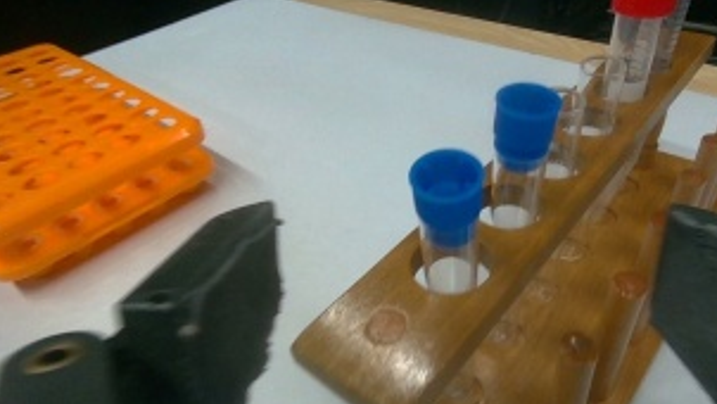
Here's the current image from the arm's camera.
- Length of the blue cap at (528, 103) (longest side) (metres)?
- 0.022 meters
